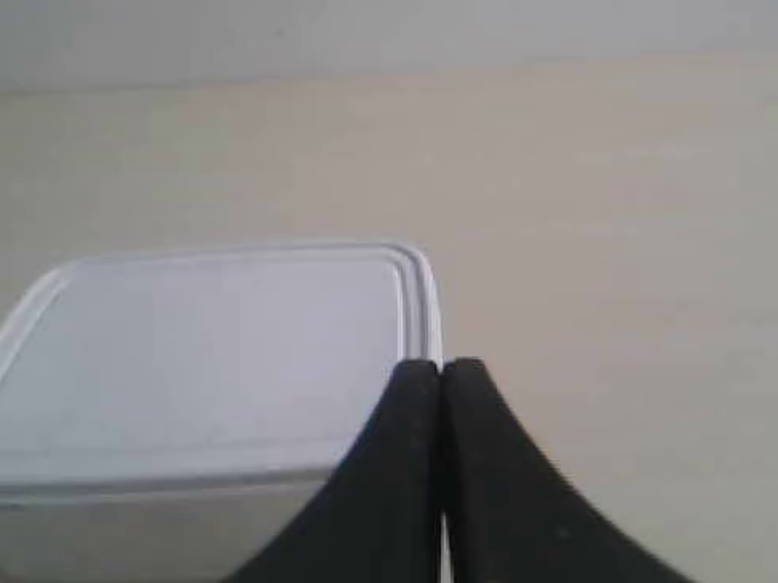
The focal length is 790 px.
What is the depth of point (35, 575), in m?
0.307
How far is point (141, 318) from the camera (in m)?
0.345
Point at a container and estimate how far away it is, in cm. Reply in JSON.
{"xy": [157, 408], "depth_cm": 30.0}
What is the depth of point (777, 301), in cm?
42.1
